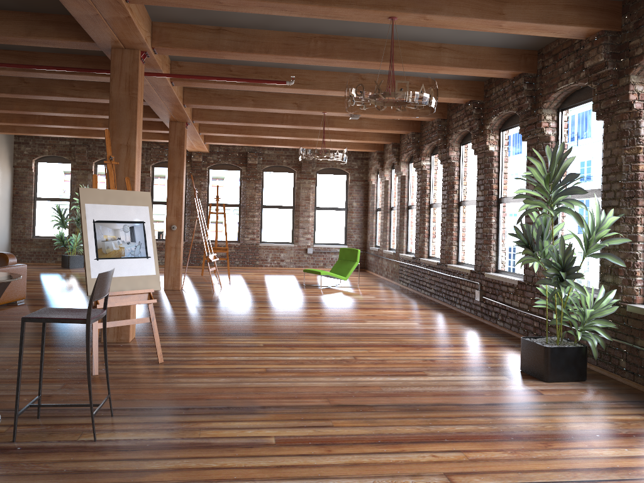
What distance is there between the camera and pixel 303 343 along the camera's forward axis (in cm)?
604

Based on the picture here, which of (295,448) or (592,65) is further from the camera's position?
(592,65)

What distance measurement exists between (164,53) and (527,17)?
3.73m

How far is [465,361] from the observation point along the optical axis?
545 centimetres

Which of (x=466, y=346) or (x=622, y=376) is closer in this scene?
(x=622, y=376)

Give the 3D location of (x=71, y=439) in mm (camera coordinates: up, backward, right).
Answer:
(-1318, -3276, -1474)

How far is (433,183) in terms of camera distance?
1066 centimetres

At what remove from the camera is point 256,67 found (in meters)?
7.49

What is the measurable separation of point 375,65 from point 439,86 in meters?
1.82

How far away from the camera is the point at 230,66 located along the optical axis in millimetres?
7442

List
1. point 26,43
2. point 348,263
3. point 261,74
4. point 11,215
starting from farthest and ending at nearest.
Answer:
point 11,215, point 348,263, point 261,74, point 26,43

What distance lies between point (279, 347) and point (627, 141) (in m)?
3.87

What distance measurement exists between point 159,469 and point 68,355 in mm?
2786

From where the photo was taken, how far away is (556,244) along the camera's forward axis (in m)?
5.31

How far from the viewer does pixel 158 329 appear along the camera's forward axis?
6.55 metres

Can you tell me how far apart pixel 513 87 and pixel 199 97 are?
4769 millimetres

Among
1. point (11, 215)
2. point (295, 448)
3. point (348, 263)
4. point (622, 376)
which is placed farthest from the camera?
point (11, 215)

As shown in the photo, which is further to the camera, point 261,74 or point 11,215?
point 11,215

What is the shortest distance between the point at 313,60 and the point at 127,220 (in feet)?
8.80

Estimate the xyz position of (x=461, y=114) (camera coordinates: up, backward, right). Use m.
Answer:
(1.59, -8.76, 2.19)

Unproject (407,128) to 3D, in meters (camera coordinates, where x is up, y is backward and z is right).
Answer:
(1.69, -10.78, 1.65)

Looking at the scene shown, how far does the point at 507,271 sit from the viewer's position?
7.47 metres

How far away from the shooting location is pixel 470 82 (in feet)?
25.9
